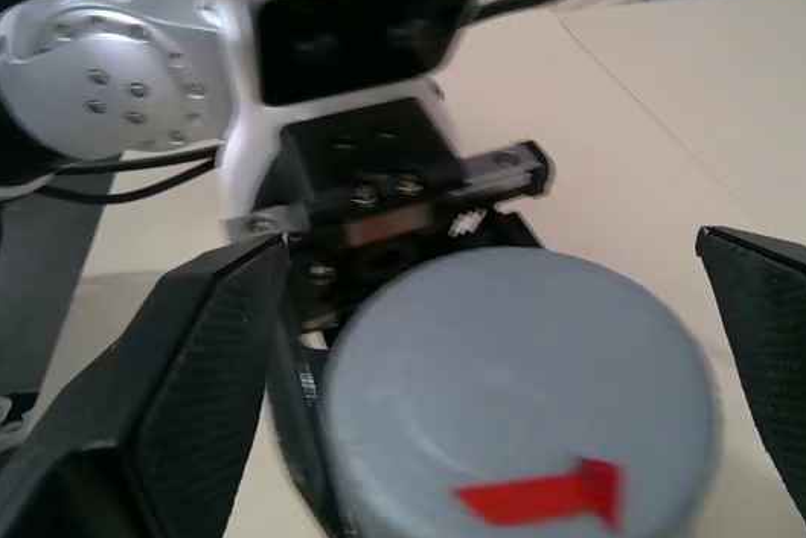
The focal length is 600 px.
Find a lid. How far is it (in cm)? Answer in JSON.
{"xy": [520, 369], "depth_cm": 7.9}
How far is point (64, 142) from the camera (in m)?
0.208
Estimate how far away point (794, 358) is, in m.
0.075
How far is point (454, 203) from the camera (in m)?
0.137
